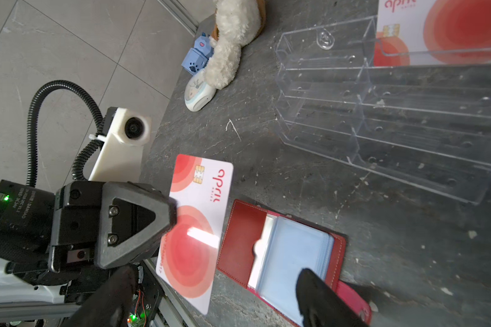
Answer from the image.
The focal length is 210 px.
Q1. Scanning this photo from bottom to top, which of the large red-orange circle at <190, 257> or the white credit card at <200, 185> do you reach last?
A1. The white credit card

Q2. A scanner reads this picture one horizontal line at a time, beginning with the bottom line. Which of the white credit card at <200, 185> or the large red-orange circle at <190, 257> does it reach first?
A2. The large red-orange circle

